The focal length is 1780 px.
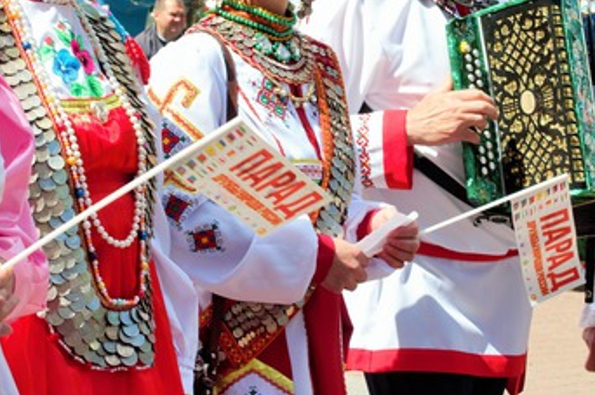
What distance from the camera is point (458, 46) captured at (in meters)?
4.47

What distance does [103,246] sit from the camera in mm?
3558

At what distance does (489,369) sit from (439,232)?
383mm

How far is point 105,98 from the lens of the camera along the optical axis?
12.0 ft

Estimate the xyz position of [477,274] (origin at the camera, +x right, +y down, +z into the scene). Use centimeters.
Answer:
(48, 20, 474)

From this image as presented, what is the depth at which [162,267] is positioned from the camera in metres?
3.83

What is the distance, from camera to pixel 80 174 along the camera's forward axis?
3.54m

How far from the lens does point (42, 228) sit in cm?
350

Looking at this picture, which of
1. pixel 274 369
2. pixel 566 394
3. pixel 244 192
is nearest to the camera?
pixel 244 192

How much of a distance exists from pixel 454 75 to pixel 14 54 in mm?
1330

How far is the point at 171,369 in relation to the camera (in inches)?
146

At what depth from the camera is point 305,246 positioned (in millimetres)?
4061

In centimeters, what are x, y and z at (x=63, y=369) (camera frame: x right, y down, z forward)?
(-45, 33, 345)

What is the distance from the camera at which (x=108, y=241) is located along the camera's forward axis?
11.7 ft

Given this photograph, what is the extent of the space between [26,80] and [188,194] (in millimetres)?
652

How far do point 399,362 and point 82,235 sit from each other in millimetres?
1388

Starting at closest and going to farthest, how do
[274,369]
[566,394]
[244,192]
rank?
[244,192] → [274,369] → [566,394]

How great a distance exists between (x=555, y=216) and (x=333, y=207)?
0.53 m

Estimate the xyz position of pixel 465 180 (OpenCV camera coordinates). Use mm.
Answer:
(438, -45, 4636)

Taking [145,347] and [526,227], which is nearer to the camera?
[145,347]

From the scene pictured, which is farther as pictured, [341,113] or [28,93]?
[341,113]

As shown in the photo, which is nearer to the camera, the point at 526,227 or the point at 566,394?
the point at 526,227

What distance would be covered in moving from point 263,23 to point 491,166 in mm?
680
